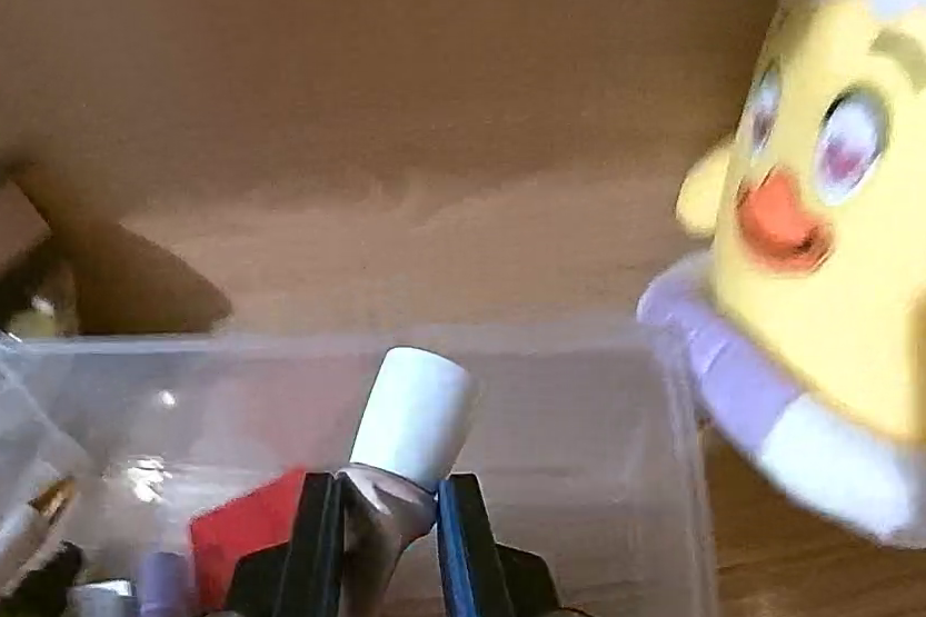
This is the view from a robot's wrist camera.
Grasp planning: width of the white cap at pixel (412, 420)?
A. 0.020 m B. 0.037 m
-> A
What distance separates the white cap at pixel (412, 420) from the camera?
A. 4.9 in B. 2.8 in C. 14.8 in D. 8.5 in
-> A
